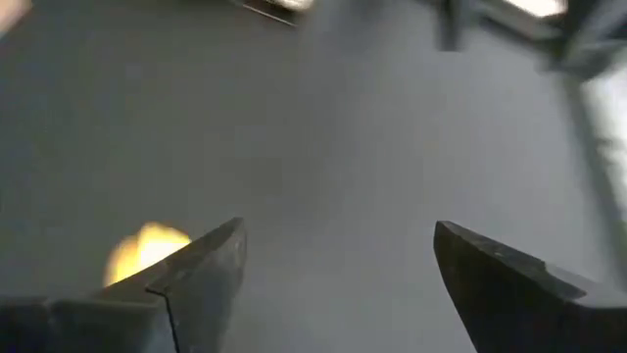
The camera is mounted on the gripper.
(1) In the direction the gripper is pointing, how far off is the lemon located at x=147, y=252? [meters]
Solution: 0.095
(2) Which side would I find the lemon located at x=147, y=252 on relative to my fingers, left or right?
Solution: left
